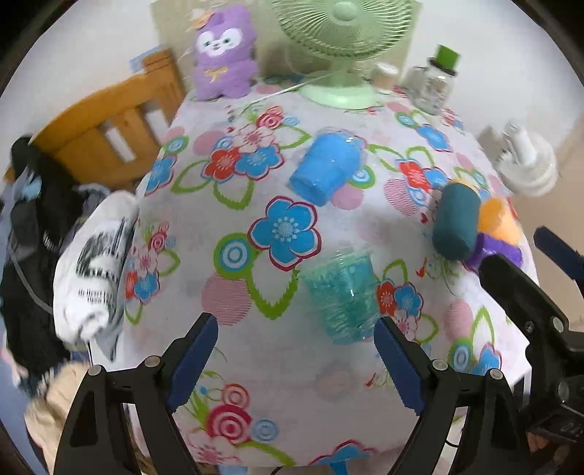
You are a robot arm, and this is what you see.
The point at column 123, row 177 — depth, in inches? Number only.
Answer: 23.2
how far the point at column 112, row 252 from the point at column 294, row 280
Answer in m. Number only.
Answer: 0.399
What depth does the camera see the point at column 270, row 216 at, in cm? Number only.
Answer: 27.3
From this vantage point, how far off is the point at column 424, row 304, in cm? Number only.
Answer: 23.4
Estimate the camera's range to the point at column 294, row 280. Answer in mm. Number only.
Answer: 244
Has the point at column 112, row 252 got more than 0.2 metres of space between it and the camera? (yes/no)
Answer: Yes.
